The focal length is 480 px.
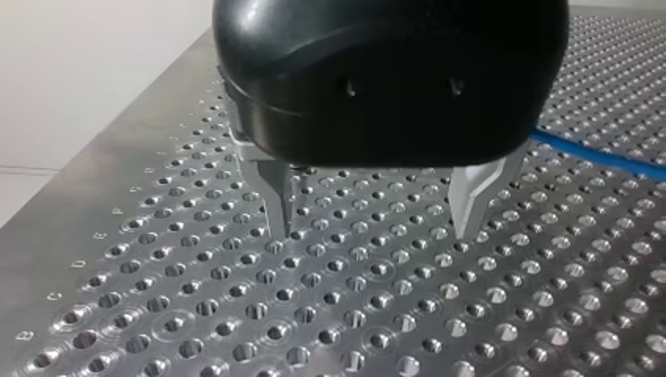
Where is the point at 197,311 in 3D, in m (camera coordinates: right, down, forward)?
(-0.057, 0.044, 0.194)

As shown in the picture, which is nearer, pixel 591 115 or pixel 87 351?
pixel 87 351

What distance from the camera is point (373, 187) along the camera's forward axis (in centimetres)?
27.3

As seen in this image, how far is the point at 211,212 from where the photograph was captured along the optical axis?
0.248 m

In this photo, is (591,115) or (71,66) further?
(71,66)

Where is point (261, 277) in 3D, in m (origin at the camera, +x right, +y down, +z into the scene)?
(-0.034, 0.033, 0.213)

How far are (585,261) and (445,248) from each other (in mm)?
66

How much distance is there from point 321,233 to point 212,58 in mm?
270

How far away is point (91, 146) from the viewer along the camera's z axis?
11.74 inches

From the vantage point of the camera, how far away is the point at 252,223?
242 mm

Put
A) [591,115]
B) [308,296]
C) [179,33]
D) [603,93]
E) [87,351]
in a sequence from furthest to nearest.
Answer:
[179,33]
[603,93]
[591,115]
[308,296]
[87,351]

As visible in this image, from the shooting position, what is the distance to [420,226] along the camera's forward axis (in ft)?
0.803

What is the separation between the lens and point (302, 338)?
0.605ft

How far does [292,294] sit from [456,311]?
0.069 m

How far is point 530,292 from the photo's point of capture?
0.210 metres

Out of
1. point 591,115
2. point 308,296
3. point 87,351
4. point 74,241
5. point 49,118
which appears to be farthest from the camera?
point 49,118

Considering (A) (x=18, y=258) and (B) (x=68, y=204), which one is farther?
(B) (x=68, y=204)

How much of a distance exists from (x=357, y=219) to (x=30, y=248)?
0.154 m

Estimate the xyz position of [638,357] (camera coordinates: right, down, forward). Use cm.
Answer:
(11.6, 5.9, 18.4)

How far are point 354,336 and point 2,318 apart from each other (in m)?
0.138

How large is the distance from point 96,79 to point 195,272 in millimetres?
1253

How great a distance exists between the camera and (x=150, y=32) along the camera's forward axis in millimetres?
1179

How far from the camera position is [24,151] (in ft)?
4.641
